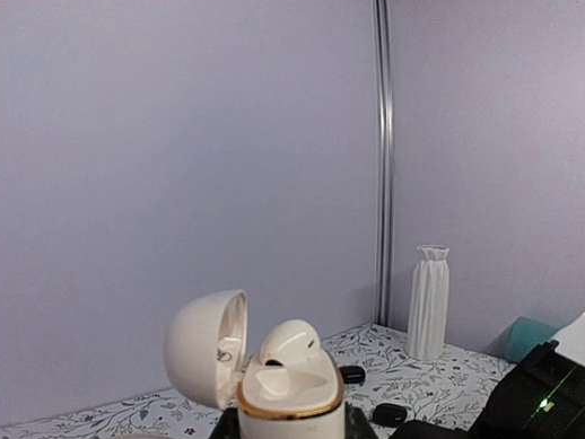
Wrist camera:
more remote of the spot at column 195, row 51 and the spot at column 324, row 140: The spot at column 324, row 140.
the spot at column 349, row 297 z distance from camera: 0.950 m.
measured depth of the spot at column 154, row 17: 0.573 m.
